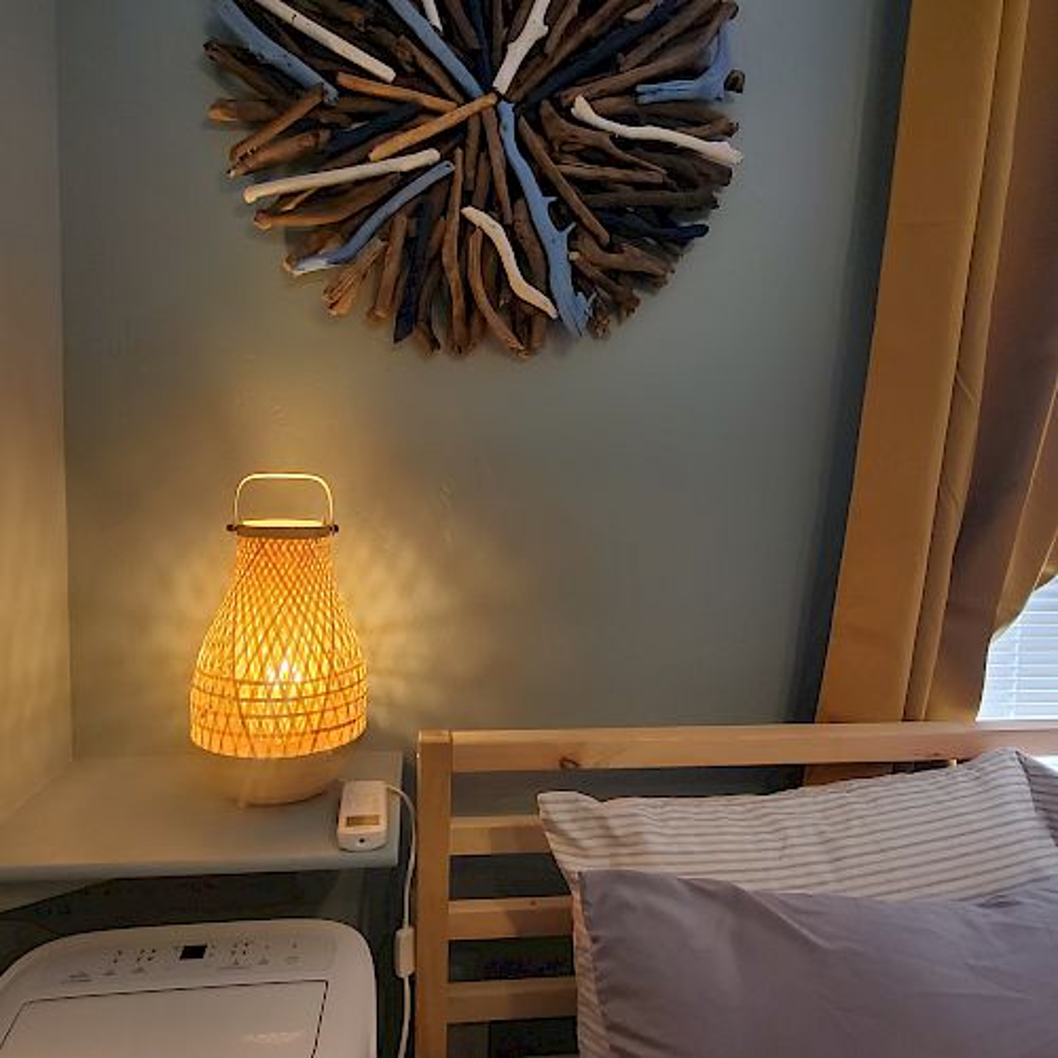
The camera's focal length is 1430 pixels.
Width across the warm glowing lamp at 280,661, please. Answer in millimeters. Roughly 178 millimeters.
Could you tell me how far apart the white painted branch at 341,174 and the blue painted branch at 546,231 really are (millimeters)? Roughly 243 millimeters.
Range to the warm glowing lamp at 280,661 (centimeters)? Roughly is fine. Roughly 152 centimeters.
